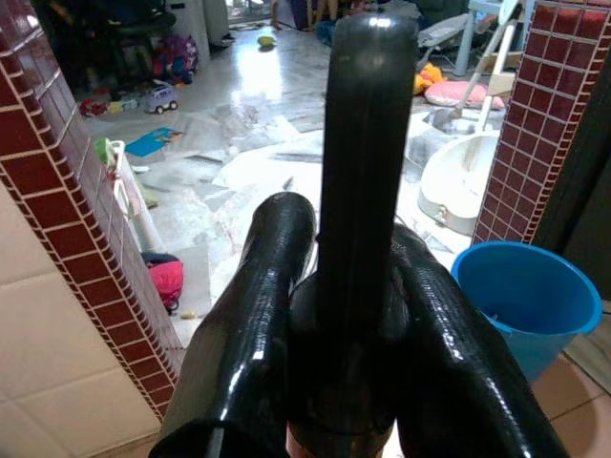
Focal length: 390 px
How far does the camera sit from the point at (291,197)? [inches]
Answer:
That's 4 inches.
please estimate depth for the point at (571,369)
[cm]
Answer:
89 centimeters or so.
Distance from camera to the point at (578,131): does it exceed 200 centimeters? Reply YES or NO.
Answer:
NO
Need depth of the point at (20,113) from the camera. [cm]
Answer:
Roughly 39 centimeters.
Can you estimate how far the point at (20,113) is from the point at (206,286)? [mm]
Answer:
It's about 825 millimeters.
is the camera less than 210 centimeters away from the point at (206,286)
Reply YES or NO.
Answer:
YES
